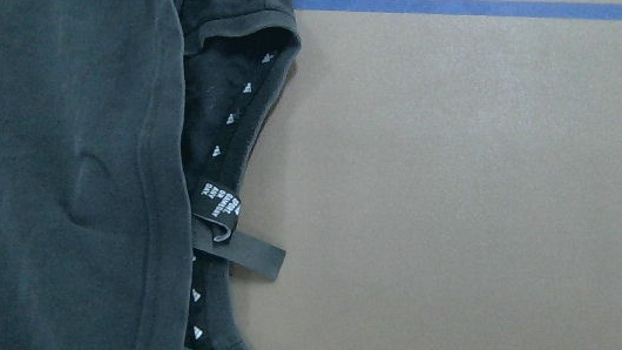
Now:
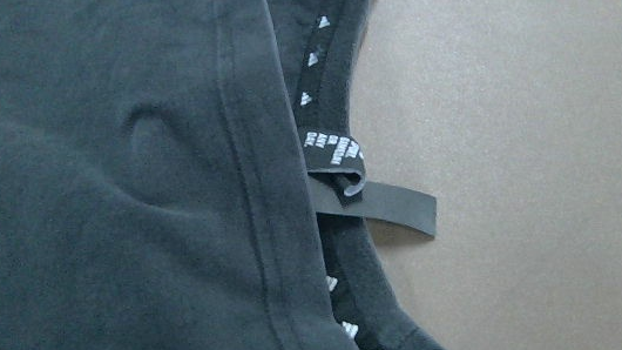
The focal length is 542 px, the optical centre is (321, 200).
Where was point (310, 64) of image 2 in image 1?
[228, 122]
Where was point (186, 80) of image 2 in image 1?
[119, 137]
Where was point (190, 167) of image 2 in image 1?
[110, 203]
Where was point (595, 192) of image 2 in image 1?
[399, 270]
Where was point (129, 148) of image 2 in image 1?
[75, 178]
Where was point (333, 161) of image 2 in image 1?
[214, 213]
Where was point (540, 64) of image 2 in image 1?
[398, 158]
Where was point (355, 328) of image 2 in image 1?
[200, 332]
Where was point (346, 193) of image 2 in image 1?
[215, 239]
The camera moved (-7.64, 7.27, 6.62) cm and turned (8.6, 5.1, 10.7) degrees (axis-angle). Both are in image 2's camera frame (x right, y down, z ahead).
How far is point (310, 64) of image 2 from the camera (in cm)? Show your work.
Same point in image 1: (228, 122)
Lens distortion: small
With the camera's turn undone = (228, 122) rotated by (-8.6, -5.1, -10.7) degrees = (173, 226)
Disparity in y = 226 - 64 = 162 px
Pixels from centre = 226 - 200 = 26 px
Depth = (focal length * move down - pixels from centre * move ahead) / disparity = (542 * 7.27 - 26 * 6.62) / 162 = (3940.34 - 172.12) / 162 = 3768.22 / 162 = 23.3 cm
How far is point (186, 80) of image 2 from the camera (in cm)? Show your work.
Same point in image 1: (119, 137)
Lens distortion: small
With the camera's turn undone = (119, 137) rotated by (-8.6, -5.1, -10.7) degrees = (62, 262)
Disparity in y = 262 - 80 = 182 px
Pixels from centre = 262 - 200 = 62 px
Depth = (focal length * move down - pixels from centre * move ahead) / disparity = (542 * 7.27 - 62 * 6.62) / 182 = (3940.34 - 410.44) / 182 = 3529.9 / 182 = 19.4 cm
